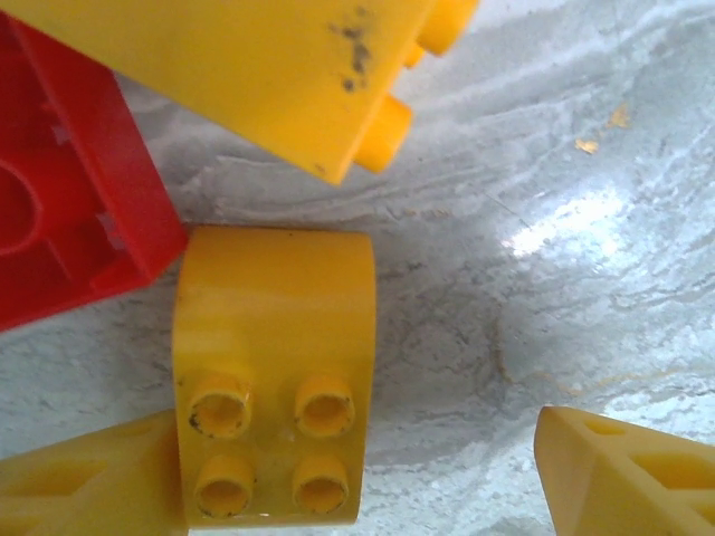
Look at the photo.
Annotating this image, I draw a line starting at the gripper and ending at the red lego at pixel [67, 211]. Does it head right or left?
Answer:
left
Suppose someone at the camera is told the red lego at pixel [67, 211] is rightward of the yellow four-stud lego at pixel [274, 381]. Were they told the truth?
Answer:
no
